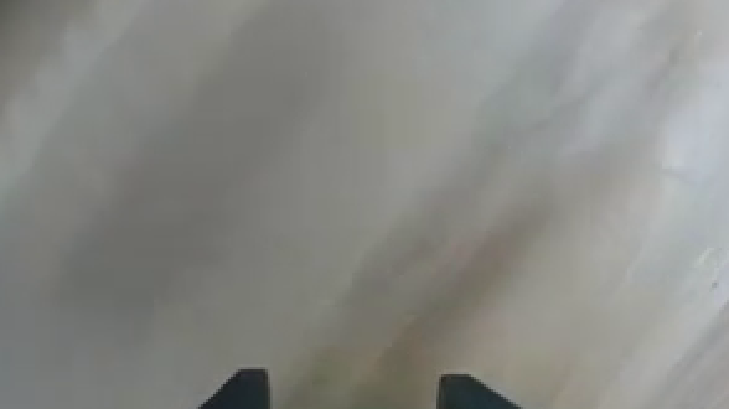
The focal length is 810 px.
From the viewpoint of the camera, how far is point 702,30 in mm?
118

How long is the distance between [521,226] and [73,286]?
64 millimetres

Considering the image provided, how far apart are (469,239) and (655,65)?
35 millimetres

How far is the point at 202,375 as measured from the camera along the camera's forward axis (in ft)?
0.367

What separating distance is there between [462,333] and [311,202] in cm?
2.8

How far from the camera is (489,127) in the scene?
11.6cm

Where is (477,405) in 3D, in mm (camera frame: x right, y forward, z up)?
(13, 93, -23)

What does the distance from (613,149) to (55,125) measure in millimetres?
79

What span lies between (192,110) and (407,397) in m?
0.051

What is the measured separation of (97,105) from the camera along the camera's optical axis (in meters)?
0.115

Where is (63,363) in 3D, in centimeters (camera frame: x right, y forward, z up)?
(-4.4, 11.2, -2.3)

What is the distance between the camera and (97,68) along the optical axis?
0.115 meters

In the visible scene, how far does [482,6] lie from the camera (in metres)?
0.117

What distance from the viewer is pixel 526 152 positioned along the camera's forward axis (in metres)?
0.116

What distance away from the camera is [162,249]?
113 millimetres

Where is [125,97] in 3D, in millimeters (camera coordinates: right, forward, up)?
(-35, 115, 15)

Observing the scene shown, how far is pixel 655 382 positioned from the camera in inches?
4.48
